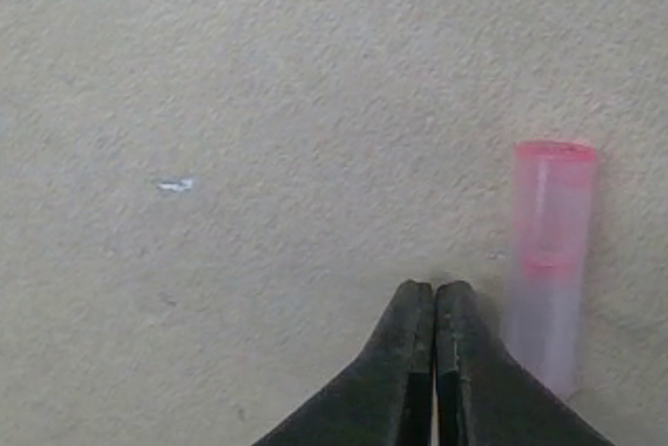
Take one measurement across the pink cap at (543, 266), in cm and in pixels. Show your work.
Physical span ≈ 1.1 cm
Edges: (518, 265), (585, 270)
Span in pixels = sqrt((585 - 518)^2 + (270 - 265)^2) = 67 px
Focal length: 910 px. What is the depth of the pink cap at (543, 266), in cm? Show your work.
Distance = focal length * physical span / span in pixels = 910 * 1.1 / 67 = 14.9 cm
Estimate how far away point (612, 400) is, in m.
0.15
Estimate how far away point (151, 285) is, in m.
0.16
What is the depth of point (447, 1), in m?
0.14
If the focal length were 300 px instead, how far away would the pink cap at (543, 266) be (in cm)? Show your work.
Distance = focal length * physical span / span in pixels = 300 * 1.1 / 67 = 4.9 cm
